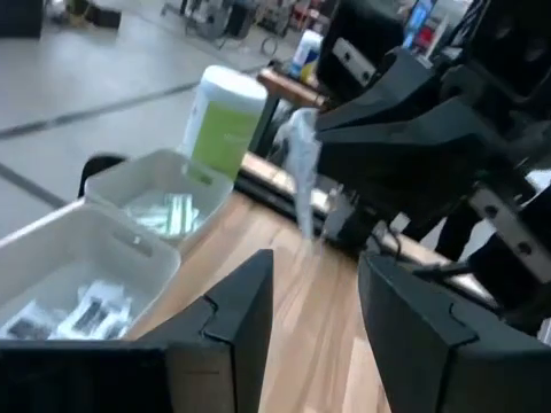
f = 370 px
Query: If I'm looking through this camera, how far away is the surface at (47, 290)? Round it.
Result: 16 inches or so.
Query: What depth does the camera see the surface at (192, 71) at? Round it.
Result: It's roughly 159 inches from the lens.
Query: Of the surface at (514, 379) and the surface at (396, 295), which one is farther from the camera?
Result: The surface at (396, 295) is further.
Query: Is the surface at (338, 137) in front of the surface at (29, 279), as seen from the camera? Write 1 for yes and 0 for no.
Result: 1
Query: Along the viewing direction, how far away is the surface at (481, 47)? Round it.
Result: Looks like 7 inches.
